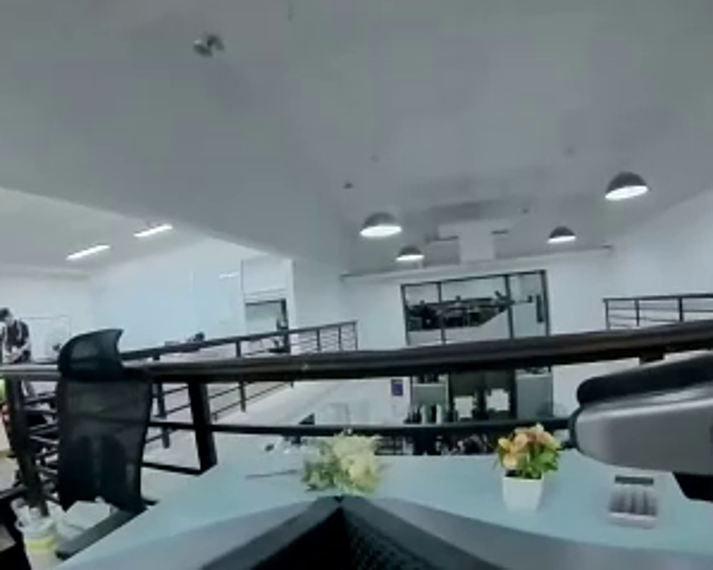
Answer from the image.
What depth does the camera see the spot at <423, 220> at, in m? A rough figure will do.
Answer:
6.57
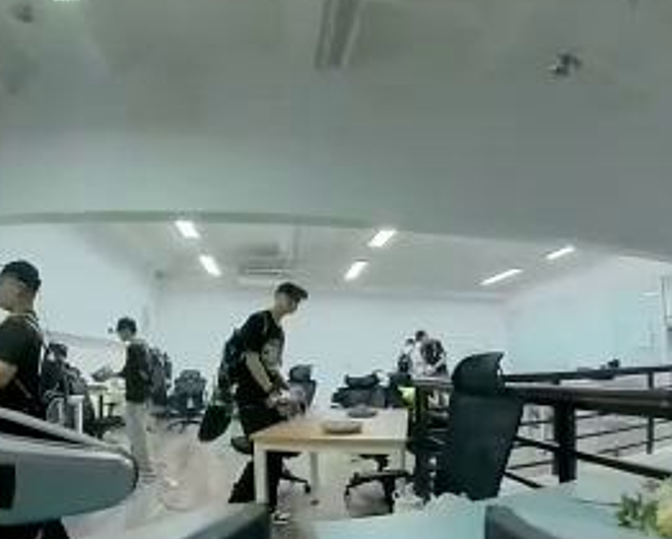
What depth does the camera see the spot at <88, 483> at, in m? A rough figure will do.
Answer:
0.14
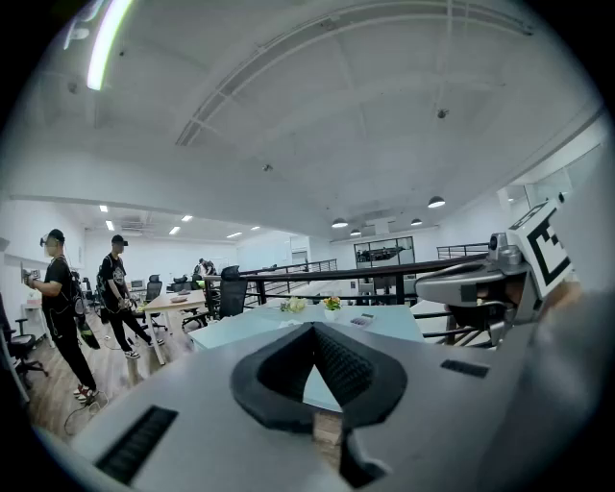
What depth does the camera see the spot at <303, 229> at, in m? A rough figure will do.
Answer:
5.09
